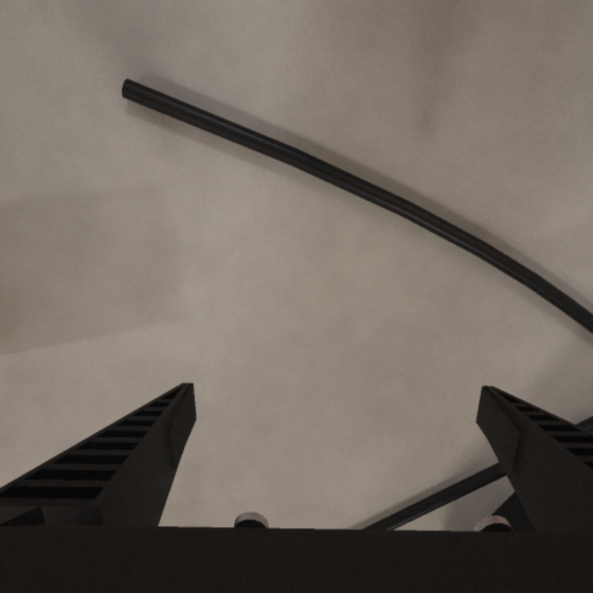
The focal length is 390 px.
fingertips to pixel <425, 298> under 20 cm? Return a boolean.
True

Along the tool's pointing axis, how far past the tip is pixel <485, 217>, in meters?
Around 0.068 m

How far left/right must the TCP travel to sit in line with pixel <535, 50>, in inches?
2.9 in right

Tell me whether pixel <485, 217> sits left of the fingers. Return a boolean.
False

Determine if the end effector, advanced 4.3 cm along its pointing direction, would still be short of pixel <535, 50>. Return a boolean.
True

